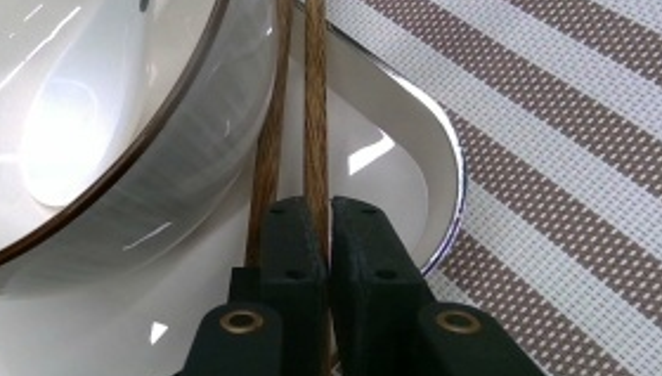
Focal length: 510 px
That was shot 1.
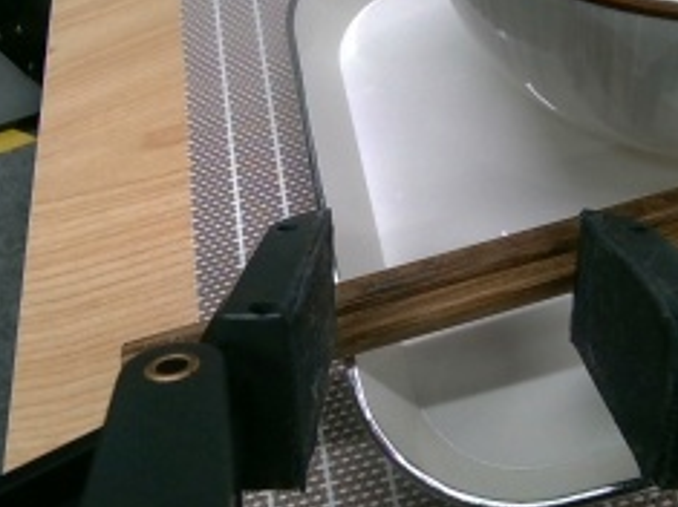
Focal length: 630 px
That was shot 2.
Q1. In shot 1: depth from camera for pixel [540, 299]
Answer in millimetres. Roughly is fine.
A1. 123

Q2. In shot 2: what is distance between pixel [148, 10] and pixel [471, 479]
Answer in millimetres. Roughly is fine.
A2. 180

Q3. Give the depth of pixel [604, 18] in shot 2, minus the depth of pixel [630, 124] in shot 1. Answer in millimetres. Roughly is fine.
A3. -59

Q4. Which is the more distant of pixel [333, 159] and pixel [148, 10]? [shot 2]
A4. pixel [148, 10]

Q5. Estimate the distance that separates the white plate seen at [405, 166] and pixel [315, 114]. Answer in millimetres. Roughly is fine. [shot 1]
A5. 27

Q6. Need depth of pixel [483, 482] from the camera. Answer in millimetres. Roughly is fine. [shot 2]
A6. 108

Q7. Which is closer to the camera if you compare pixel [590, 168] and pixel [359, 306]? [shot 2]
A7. pixel [359, 306]

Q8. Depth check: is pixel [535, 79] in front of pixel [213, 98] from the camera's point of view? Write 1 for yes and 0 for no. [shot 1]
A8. 0

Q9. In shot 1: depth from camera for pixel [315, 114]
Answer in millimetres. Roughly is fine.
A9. 133

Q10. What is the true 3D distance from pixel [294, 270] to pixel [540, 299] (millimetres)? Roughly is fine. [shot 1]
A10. 70

